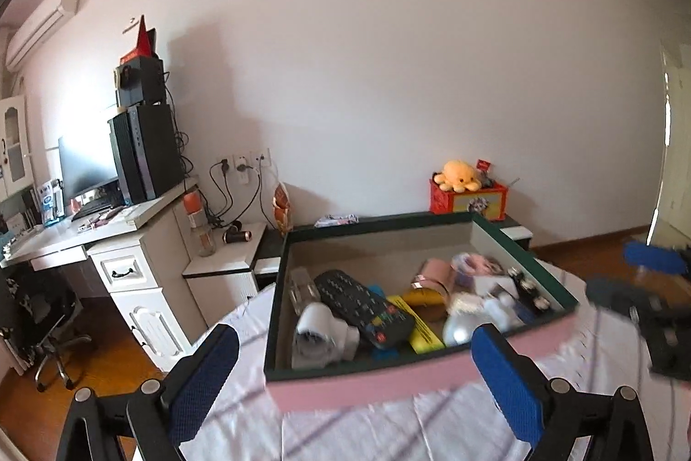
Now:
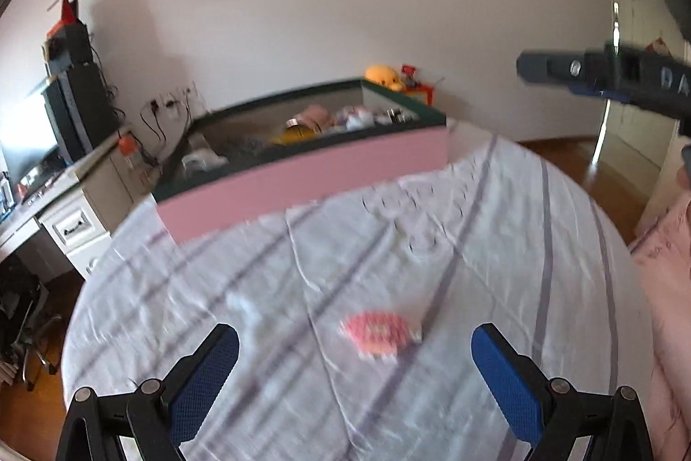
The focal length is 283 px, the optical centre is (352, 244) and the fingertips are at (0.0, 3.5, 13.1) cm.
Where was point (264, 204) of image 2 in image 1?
[394, 395]
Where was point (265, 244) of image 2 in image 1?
[398, 445]
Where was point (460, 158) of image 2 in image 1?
[573, 335]
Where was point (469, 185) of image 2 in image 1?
[582, 371]
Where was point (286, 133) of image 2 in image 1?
[409, 293]
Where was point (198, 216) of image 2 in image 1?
[318, 400]
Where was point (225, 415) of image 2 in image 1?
out of view
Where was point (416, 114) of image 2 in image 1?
[548, 293]
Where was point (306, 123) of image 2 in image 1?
[430, 285]
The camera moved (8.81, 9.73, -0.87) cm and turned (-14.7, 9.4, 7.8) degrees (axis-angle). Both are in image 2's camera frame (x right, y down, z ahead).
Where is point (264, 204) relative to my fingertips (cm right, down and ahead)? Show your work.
Match in image 1: (394, 395)
Lens distortion: too large to triangulate
Estimated depth ~ 23.7 cm
Right of the camera ~ -7.7 cm
Down from the camera ~ -3.5 cm
Offset = (right, down, depth) - fingertips = (-7.7, -3.5, 23.7) - (0.0, 3.5, 13.1) = (-7.7, -7.0, 10.6) cm
Is that point where the fingertips would close? no
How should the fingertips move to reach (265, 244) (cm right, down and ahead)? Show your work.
Match in image 1: (398, 445)
Lens distortion: too large to triangulate
Estimated depth ~ 21.5 cm
Right of the camera ~ -6.9 cm
Down from the camera ~ 0.0 cm
Offset = (right, down, depth) - fingertips = (-6.9, 0.0, 21.5) - (0.0, 3.5, 13.1) = (-6.9, -3.5, 8.4) cm
Is that point where the fingertips would close? no
